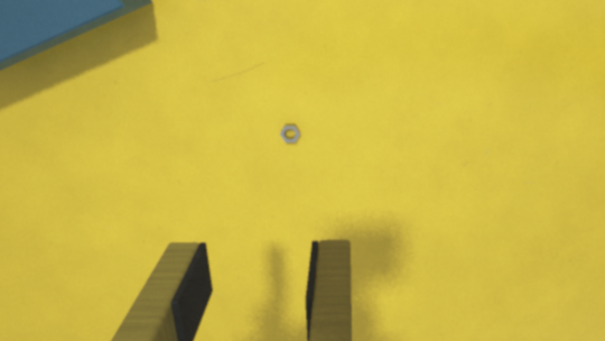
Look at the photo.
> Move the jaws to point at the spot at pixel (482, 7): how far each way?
Right 13.0 cm, up 7.4 cm.
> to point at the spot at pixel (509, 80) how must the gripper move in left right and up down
Right 15.4 cm, up 2.1 cm.
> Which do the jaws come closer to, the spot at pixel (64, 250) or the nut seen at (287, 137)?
The nut seen at (287, 137).
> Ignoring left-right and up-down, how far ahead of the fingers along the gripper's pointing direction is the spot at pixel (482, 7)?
18.7 cm.
